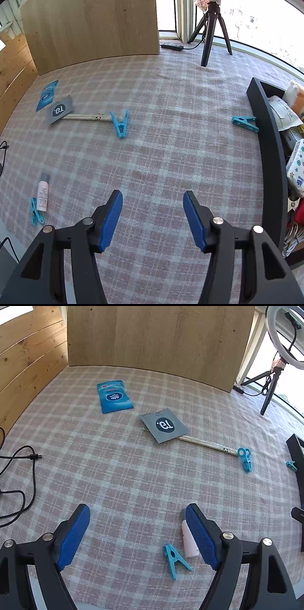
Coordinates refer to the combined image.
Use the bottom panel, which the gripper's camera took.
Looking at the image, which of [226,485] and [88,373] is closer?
[226,485]

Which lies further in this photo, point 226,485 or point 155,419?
point 155,419

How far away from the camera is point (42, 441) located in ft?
0.780

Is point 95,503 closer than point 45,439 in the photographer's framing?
Yes

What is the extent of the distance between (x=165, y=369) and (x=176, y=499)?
0.368m

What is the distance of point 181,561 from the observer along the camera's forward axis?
0.551ft

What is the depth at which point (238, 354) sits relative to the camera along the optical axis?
310 millimetres

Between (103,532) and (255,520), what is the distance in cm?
26.4

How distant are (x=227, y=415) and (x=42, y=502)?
0.436 meters

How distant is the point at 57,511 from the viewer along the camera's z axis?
182 millimetres

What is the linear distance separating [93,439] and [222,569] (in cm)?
26.0

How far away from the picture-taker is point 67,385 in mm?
331

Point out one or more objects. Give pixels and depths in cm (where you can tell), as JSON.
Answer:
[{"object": "blue wipes packet", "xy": [115, 397], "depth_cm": 31.3}, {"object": "grey sachet", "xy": [164, 425], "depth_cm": 27.9}, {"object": "tripod", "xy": [275, 379]}, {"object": "blue clothespin", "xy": [245, 459], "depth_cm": 26.4}, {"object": "pink tube", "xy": [189, 539]}]

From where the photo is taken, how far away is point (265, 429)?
1.162ft

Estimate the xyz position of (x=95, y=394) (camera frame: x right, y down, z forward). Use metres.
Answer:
(-0.129, -0.151, 0.317)

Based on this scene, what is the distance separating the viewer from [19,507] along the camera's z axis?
0.552ft

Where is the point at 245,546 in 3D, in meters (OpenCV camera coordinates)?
(0.056, 0.050, 0.064)

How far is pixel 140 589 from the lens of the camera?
0.146m
